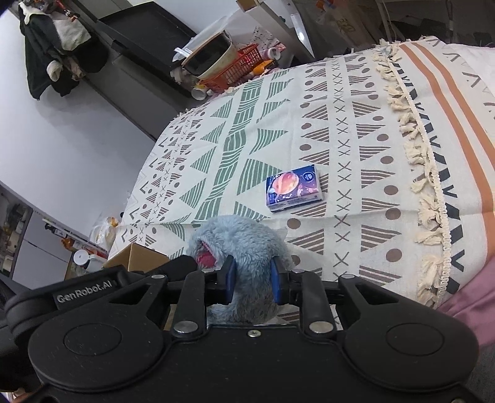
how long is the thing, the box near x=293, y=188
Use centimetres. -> ~7.2 centimetres.
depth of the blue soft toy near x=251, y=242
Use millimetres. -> ~136 millimetres.
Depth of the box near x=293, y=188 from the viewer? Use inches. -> ~11.5 inches.
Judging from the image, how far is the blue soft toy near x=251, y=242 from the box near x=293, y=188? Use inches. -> ~6.7 inches.
